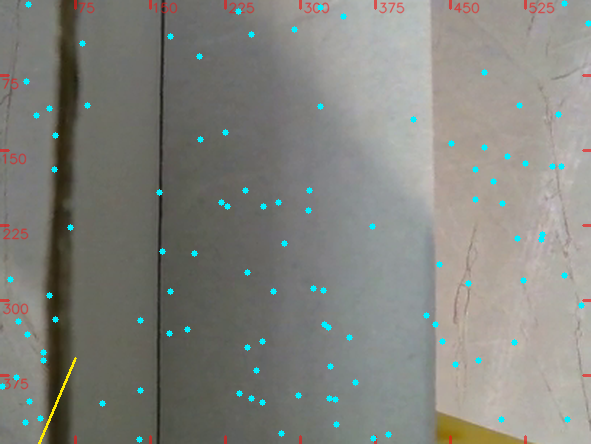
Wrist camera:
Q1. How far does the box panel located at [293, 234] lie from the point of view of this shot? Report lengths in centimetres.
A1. 5.9

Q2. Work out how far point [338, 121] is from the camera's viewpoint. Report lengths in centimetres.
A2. 6.0

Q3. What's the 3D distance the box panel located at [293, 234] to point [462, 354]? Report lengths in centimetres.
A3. 14.4

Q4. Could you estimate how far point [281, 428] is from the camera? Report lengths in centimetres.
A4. 5.9

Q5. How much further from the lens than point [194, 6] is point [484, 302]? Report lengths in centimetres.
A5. 12.7

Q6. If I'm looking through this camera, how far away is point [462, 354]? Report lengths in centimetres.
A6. 18.6

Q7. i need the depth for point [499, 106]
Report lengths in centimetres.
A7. 19.0

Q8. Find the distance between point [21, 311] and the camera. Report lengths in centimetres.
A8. 18.2

